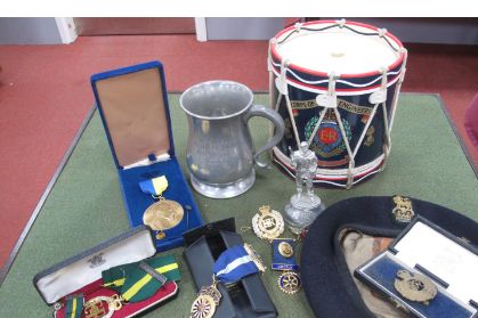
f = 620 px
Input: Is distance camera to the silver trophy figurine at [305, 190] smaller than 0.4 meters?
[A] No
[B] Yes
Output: A
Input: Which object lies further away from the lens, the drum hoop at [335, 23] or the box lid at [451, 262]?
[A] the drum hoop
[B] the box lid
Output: A
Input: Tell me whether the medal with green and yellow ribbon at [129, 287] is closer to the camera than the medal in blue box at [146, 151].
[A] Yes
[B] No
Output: A
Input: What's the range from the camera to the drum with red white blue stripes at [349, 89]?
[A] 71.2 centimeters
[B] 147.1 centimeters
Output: A
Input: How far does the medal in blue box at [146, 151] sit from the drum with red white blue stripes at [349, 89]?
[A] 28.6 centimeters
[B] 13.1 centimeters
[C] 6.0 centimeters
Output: A
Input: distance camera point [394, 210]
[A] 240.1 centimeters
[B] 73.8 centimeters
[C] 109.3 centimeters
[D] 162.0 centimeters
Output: B
